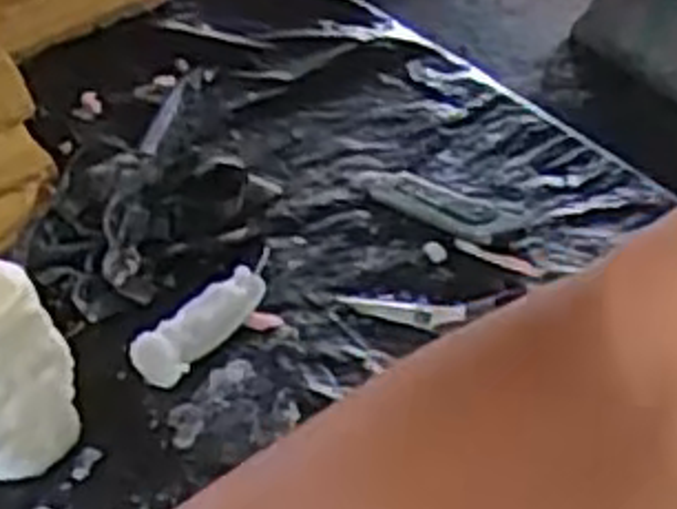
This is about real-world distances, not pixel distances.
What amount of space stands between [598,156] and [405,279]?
168 mm

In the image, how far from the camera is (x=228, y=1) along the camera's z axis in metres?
1.087

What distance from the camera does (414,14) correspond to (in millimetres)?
2518

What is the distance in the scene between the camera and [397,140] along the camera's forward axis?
2.952ft

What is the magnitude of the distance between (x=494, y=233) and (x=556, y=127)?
0.127 meters

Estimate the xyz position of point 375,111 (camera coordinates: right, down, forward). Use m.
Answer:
(0.027, -0.105, 0.924)

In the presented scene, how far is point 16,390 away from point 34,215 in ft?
0.678

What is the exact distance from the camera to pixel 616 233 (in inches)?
30.64

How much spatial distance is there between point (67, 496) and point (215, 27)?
1.628 ft

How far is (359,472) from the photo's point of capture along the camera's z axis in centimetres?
33.6

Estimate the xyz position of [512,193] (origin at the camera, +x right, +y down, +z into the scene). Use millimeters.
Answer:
(117, -41, 835)

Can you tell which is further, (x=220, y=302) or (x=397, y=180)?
(x=397, y=180)

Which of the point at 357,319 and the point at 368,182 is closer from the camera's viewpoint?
the point at 357,319

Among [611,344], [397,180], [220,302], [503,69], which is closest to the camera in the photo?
[611,344]

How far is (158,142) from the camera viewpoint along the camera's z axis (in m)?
0.946

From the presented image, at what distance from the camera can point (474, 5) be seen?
2.582 m

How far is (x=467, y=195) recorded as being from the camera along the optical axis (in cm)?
82.5

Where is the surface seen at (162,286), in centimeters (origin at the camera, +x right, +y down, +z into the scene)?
(-11.1, 2.1, 80.4)

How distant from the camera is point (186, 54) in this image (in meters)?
1.022

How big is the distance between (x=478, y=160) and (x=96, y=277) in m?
0.272

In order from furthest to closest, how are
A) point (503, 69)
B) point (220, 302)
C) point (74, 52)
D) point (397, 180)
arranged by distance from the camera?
point (503, 69), point (74, 52), point (397, 180), point (220, 302)

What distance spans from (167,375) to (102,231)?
0.141m

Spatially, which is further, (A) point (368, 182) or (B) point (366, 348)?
(A) point (368, 182)
